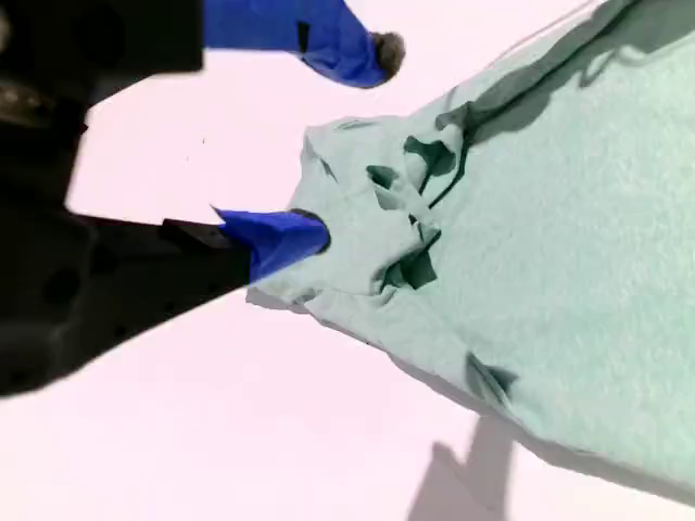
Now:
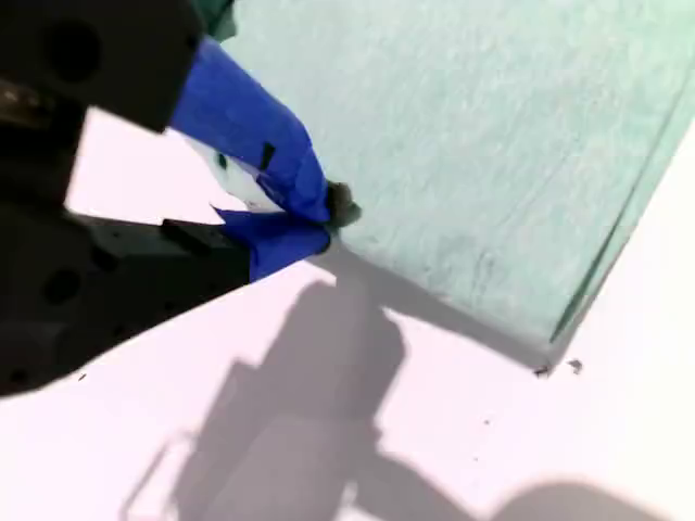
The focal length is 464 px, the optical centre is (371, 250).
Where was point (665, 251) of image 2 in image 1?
out of view
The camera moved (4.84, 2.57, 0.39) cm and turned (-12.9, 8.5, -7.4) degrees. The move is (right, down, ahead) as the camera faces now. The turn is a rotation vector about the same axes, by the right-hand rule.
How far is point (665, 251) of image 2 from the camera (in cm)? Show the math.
In image 1: out of view, so can't triangulate
Depth by eye ≈ 11.8 cm
